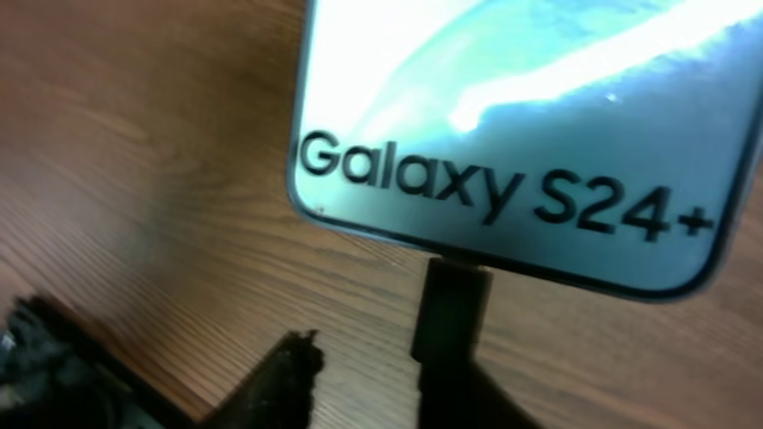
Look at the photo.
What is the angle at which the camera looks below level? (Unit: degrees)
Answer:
74
